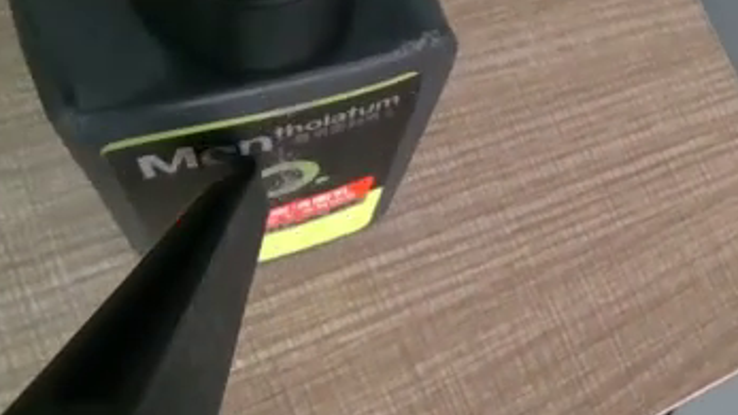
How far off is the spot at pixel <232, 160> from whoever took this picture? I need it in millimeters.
about 119 mm
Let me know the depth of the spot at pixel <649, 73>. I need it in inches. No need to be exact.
about 9 in
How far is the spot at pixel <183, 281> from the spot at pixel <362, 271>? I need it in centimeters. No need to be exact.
about 10 cm
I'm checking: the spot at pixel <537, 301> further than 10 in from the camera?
no
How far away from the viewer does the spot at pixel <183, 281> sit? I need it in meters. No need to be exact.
about 0.10 m
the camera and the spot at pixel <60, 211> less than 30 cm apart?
yes
